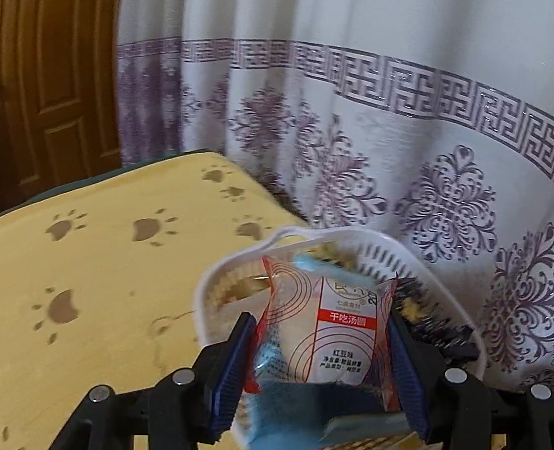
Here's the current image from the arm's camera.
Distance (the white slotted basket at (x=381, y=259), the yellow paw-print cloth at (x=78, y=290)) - 296 millimetres
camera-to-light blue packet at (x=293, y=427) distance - 117 millimetres
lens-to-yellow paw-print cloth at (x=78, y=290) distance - 255 millimetres
